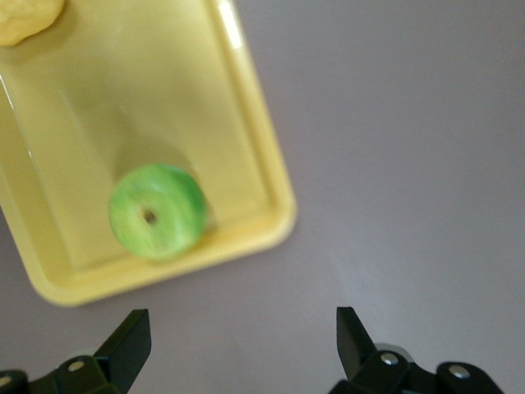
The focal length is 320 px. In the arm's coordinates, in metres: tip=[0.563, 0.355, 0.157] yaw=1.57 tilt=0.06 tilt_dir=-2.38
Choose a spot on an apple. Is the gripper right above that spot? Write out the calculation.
Apple: at (157, 204)
Spot straight below the gripper: (258, 246)
Offset right in the image ≈ -0.076 m
Offset up in the image ≈ 0.049 m
Image right, in the arm's axes = (cos(yaw), sin(yaw)) = (cos(1.57), sin(1.57)) = (0.001, 1.000)
Image up, in the arm's axes = (-sin(yaw), cos(yaw)) = (-1.000, 0.001)
Move = offset right × image right + offset up × image up = -0.076 × (0.001, 1.000) + 0.049 × (-1.000, 0.001) = (-0.049, -0.076) m
Target = tip + move = (0.563, 0.355) + (-0.049, -0.076) = (0.514, 0.279) m
Length of the move = √((-0.049)² + (-0.076)²) = 0.090 m
Lined up (within 0.02 m)? 0.090 ≥ 0.02, so no
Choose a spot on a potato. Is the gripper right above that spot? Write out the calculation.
Potato: at (25, 18)
Spot straight below the gripper: (258, 246)
Offset right in the image ≈ -0.201 m
Offset up in the image ≈ 0.211 m
Image right, in the arm's axes = (cos(yaw), sin(yaw)) = (cos(1.57), sin(1.57)) = (0.001, 1.000)
Image up, in the arm's axes = (-sin(yaw), cos(yaw)) = (-1.000, 0.001)
Move = offset right × image right + offset up × image up = -0.201 × (0.001, 1.000) + 0.211 × (-1.000, 0.001) = (-0.211, -0.201) m
Target = tip + move = (0.563, 0.355) + (-0.211, -0.201) = (0.352, 0.154) m
Length of the move = √((-0.211)² + (-0.201)²) = 0.291 m
Lined up (within 0.02 m)? 0.291 ≥ 0.02, so no
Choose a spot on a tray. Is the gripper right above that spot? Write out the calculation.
Tray: at (130, 84)
Spot straight below the gripper: (258, 246)
Offset right in the image ≈ -0.122 m
Offset up in the image ≈ 0.161 m
Image right, in the arm's axes = (cos(yaw), sin(yaw)) = (cos(1.57), sin(1.57)) = (0.001, 1.000)
Image up, in the arm's axes = (-sin(yaw), cos(yaw)) = (-1.000, 0.001)
Move = offset right × image right + offset up × image up = -0.122 × (0.001, 1.000) + 0.161 × (-1.000, 0.001) = (-0.161, -0.122) m
Target = tip + move = (0.563, 0.355) + (-0.161, -0.122) = (0.402, 0.233) m
Length of the move = √((-0.161)² + (-0.122)²) = 0.202 m
Lined up (within 0.02 m)? 0.202 ≥ 0.02, so no
